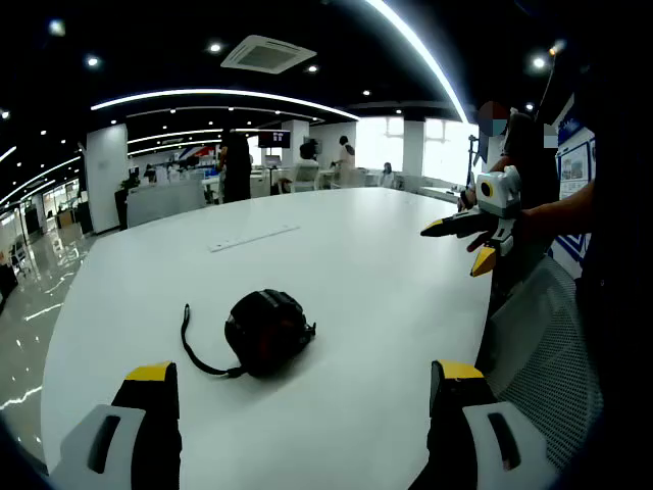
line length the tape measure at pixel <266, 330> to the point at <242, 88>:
5.21 m
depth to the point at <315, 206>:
0.98 m
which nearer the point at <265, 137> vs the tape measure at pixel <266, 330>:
the tape measure at pixel <266, 330>
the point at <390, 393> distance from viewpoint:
0.19 m
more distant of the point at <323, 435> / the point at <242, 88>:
the point at <242, 88>
